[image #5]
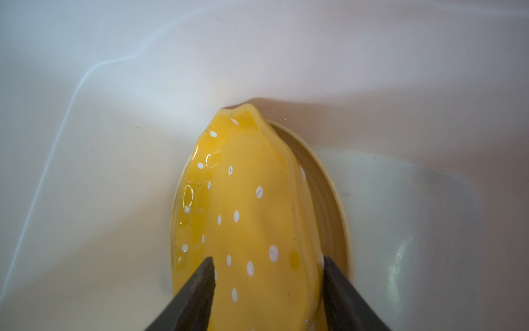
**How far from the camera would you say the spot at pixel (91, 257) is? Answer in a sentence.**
The estimated depth of the spot at pixel (91, 257) from the camera is 16.0 centimetres.

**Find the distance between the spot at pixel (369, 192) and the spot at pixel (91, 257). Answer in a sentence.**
The straight-line distance between the spot at pixel (369, 192) and the spot at pixel (91, 257) is 25.0 centimetres.

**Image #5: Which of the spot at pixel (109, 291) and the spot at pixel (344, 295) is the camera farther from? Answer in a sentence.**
Seen from the camera, of the spot at pixel (109, 291) and the spot at pixel (344, 295) the further one is the spot at pixel (109, 291).

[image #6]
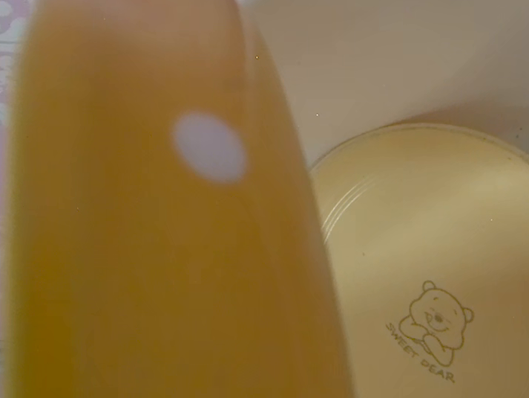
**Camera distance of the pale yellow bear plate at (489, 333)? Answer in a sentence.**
As far as I can tell, the pale yellow bear plate at (489, 333) is 24.3 centimetres from the camera.

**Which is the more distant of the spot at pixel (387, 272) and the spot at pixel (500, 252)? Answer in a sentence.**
Of the spot at pixel (387, 272) and the spot at pixel (500, 252), the more remote from the camera is the spot at pixel (387, 272).

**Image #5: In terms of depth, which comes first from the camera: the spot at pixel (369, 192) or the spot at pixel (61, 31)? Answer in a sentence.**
The nearer to the camera, of the spot at pixel (369, 192) and the spot at pixel (61, 31), is the spot at pixel (61, 31).

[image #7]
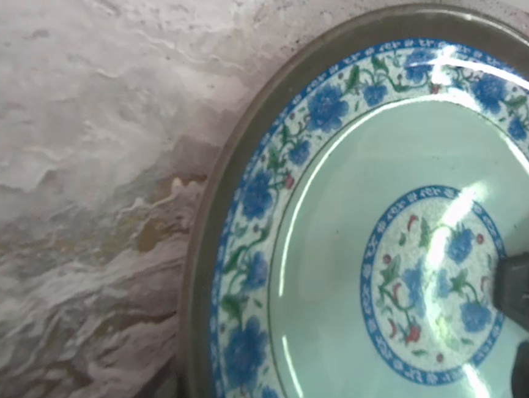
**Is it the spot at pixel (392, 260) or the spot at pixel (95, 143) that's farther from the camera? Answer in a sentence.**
Between the spot at pixel (95, 143) and the spot at pixel (392, 260), the one that lies farther from the camera is the spot at pixel (392, 260).

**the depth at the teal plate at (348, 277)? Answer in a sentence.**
As far as I can tell, the teal plate at (348, 277) is 11.8 centimetres from the camera.

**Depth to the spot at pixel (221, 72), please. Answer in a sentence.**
The spot at pixel (221, 72) is at a depth of 10.7 centimetres.

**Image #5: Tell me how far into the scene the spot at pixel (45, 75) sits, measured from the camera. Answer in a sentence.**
The spot at pixel (45, 75) has a depth from the camera of 12.4 centimetres.

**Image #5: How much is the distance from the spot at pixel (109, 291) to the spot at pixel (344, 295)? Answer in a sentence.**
The segment joining the spot at pixel (109, 291) and the spot at pixel (344, 295) has a length of 21.1 centimetres.

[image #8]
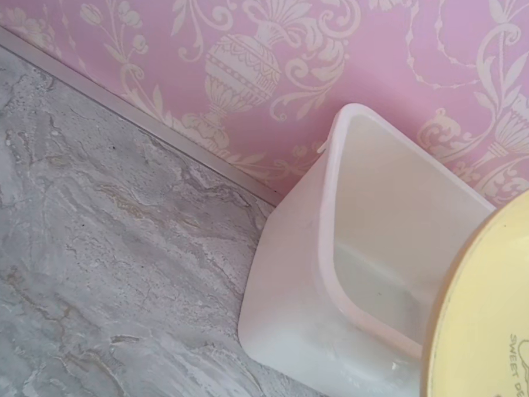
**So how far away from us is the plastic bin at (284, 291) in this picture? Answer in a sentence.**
The camera's distance to the plastic bin at (284, 291) comes out to 33.3 centimetres.

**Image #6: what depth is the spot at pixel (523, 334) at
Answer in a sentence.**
The camera's distance to the spot at pixel (523, 334) comes out to 22.8 centimetres.

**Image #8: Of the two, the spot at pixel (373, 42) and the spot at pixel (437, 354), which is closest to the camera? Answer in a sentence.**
Looking at the spot at pixel (373, 42) and the spot at pixel (437, 354), the camera sits closer to the spot at pixel (437, 354).

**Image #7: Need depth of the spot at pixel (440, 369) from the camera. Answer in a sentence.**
From where the picture was taken, the spot at pixel (440, 369) is about 13.1 centimetres away.

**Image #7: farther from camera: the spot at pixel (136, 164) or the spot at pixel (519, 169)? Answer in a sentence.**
Between the spot at pixel (519, 169) and the spot at pixel (136, 164), the one that lies farther from the camera is the spot at pixel (519, 169).

